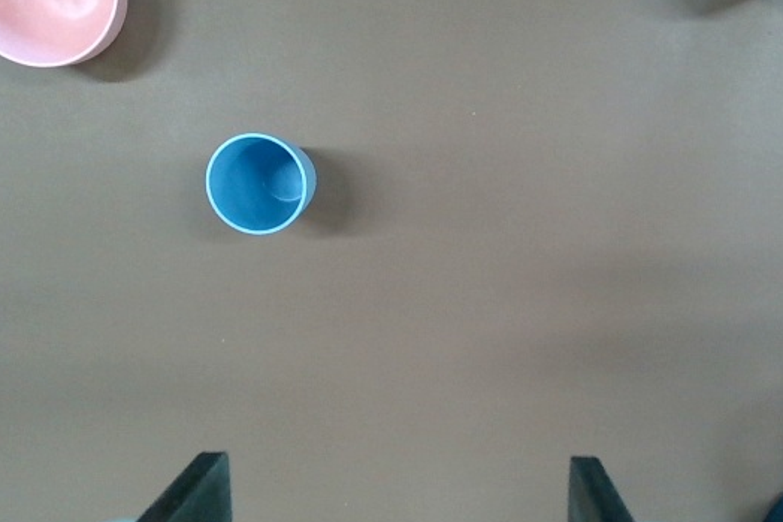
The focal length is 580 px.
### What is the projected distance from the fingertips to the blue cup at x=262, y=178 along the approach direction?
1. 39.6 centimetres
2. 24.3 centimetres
1

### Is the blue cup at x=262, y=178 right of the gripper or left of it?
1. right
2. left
2

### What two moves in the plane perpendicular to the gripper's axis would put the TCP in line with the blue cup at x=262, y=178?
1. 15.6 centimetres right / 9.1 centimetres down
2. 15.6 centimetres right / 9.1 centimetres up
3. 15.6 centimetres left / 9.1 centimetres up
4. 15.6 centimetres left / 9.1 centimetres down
3

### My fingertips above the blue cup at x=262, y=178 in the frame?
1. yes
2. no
2

